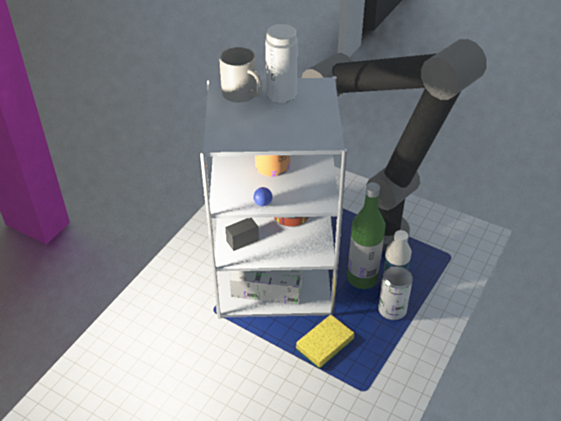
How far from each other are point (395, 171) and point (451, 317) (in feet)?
1.208

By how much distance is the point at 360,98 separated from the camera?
12.574ft

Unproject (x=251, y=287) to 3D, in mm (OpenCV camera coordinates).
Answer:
(-69, 180, 1699)

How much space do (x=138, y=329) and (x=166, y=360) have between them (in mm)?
112

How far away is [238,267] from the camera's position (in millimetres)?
1588

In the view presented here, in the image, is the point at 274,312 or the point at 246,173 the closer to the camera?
the point at 246,173

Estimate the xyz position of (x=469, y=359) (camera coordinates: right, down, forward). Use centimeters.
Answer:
(69.4, 54.6, 265.9)

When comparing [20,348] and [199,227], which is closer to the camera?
[199,227]

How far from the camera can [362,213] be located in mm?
1630

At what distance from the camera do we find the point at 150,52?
4.164 meters

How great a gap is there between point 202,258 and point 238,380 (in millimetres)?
375

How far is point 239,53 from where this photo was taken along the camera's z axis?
1.470 metres

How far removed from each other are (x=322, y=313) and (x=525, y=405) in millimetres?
1194

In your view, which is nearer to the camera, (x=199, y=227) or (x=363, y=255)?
(x=363, y=255)

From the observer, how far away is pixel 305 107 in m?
1.458

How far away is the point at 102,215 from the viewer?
10.512ft

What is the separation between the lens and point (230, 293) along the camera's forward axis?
1726mm
